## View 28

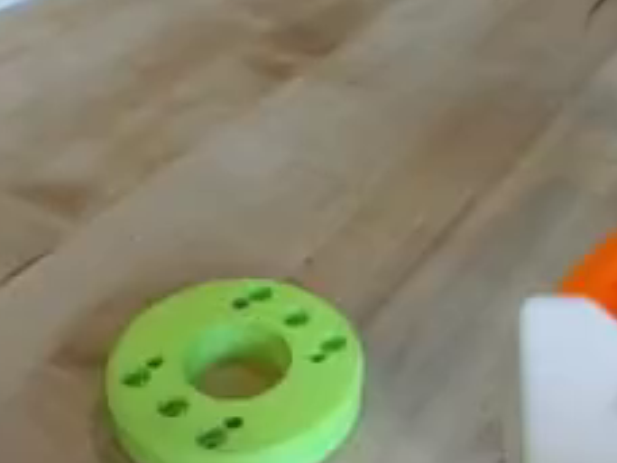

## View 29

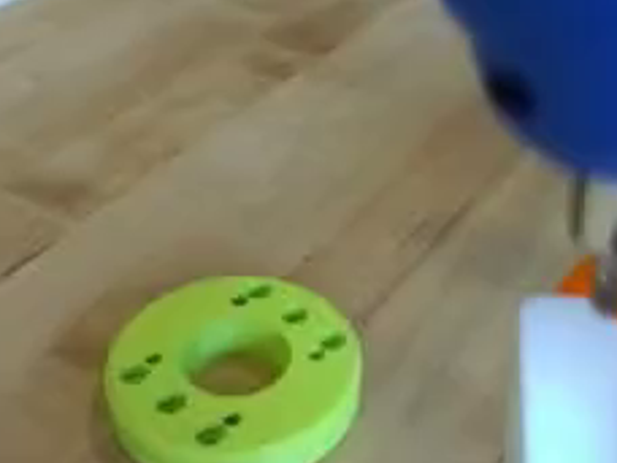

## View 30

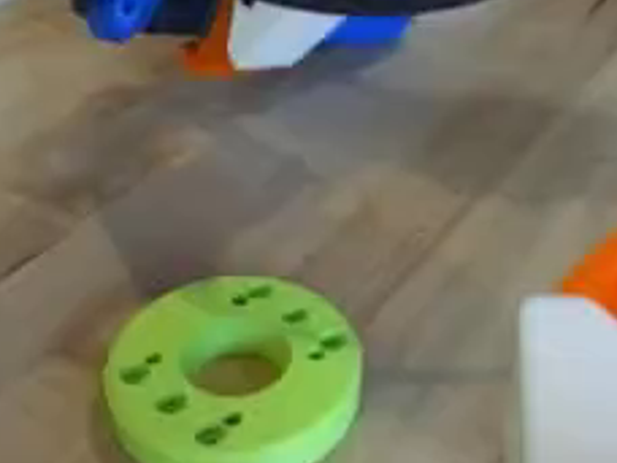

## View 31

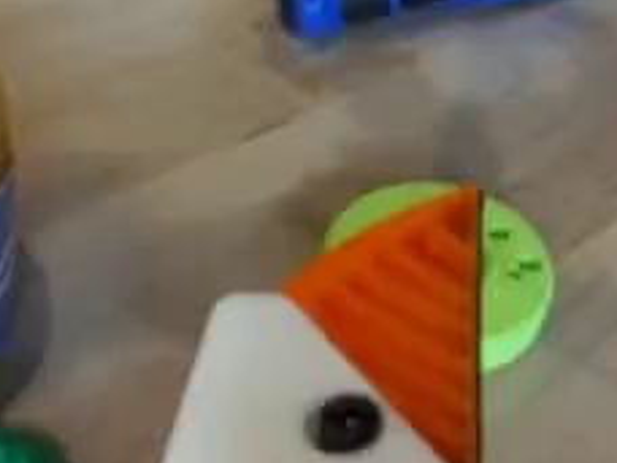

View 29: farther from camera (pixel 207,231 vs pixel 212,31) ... pixel 212,31
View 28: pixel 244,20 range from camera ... 24.7 inches
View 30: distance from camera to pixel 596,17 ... 25.0 inches
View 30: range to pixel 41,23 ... 24.2 inches
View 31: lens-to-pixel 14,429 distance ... 13.8 inches
